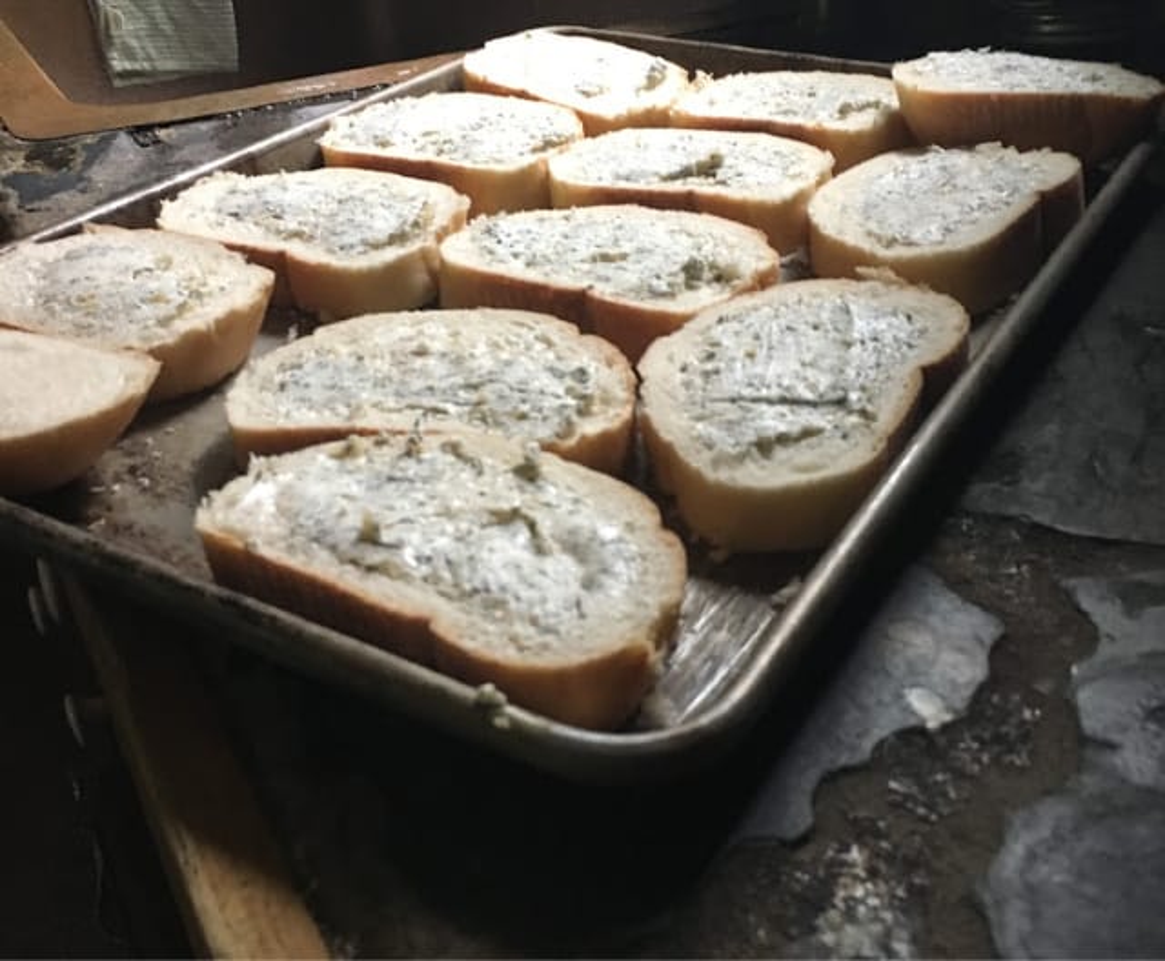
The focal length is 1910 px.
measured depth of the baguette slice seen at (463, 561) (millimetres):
452
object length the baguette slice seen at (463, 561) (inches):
4.5
